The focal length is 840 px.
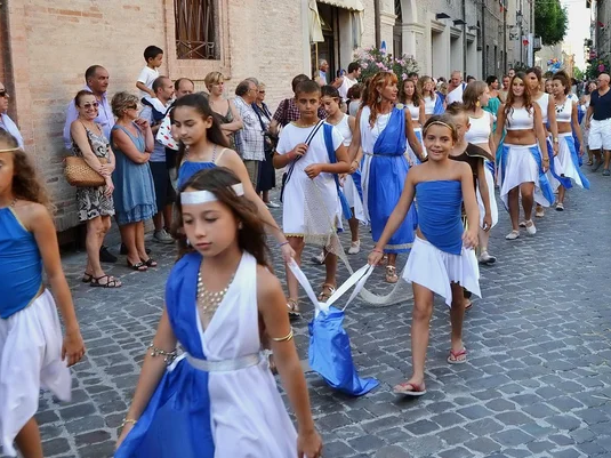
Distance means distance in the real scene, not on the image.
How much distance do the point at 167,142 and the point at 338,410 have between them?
202 inches

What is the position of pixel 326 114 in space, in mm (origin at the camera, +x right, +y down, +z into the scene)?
(237, -1318, 9639)

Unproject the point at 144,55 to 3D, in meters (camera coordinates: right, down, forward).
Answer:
(-2.07, -2.23, 10.74)

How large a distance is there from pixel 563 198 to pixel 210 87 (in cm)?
551

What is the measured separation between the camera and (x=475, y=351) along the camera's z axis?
5896 millimetres

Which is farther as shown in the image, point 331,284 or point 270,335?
point 331,284

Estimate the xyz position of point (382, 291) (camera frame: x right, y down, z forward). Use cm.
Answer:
(70, 58, 767)

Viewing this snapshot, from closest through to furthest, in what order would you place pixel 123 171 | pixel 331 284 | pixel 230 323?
pixel 230 323
pixel 331 284
pixel 123 171

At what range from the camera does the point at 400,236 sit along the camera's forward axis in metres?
7.99

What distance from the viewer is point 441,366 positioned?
5598 mm

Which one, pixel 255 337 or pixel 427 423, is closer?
pixel 255 337

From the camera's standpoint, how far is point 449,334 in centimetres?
630

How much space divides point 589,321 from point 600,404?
179 centimetres

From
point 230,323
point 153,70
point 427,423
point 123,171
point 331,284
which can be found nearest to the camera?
point 230,323

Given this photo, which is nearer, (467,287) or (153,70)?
(467,287)

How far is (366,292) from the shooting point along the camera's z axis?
19.0 feet

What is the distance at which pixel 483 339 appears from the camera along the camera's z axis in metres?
6.16

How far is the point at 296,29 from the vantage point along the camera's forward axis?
1624 centimetres

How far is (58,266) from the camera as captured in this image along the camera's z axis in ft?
12.7

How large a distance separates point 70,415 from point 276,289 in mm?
2611

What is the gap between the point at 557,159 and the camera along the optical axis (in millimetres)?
11836

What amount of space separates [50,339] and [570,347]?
368 centimetres

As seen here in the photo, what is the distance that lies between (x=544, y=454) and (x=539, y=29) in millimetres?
79927
